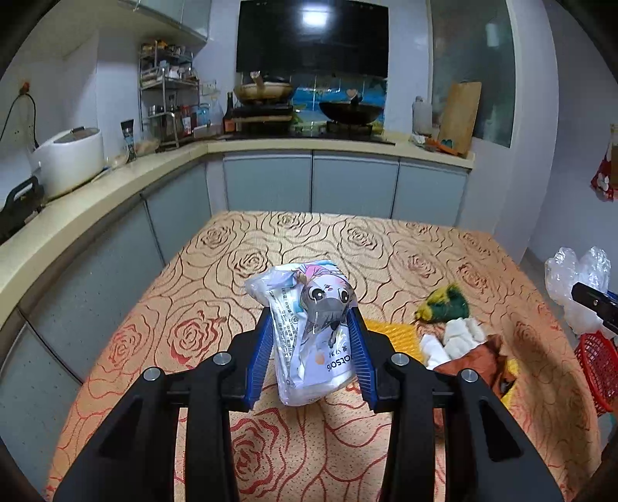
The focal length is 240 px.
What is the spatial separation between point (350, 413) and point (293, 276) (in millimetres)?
140

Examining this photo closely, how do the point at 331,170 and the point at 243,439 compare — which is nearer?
the point at 243,439

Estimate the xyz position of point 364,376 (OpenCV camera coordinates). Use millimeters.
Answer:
(20, 44, 79)

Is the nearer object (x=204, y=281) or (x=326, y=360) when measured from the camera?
(x=326, y=360)

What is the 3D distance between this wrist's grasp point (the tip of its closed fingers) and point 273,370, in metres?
0.110

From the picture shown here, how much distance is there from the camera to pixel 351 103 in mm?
853

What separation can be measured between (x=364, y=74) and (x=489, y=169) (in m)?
0.858

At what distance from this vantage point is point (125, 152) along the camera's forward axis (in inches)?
26.06

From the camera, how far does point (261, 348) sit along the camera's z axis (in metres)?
0.088

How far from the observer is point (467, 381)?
0.058 meters

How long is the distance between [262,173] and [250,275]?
27.71 inches

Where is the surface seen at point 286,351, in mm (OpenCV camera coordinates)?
(-10, 43, 104)

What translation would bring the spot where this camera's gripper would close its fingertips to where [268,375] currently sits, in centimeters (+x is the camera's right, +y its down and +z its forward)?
(-3.8, 7.7, 7.2)

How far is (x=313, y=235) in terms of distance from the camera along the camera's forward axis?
0.426 meters

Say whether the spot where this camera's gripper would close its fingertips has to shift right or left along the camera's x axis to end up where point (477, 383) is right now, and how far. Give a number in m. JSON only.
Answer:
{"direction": "right", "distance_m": 0.056}

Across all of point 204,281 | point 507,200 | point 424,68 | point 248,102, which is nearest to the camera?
point 204,281

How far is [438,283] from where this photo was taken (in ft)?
1.040

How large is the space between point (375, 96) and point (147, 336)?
5.140 feet

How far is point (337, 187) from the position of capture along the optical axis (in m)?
0.960

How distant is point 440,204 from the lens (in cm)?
99.8

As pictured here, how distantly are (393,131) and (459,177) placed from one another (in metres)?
0.608

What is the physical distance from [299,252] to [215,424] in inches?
13.11

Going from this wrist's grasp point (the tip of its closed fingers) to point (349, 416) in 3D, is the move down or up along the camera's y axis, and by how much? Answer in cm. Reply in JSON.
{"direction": "down", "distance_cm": 10.2}

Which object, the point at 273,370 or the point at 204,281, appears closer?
the point at 273,370

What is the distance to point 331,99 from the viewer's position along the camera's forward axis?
47.54 inches

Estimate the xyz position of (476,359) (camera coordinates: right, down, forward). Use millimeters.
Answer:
(131, 81, 140)

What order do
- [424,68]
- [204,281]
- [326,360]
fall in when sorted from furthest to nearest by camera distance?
[424,68] > [204,281] > [326,360]
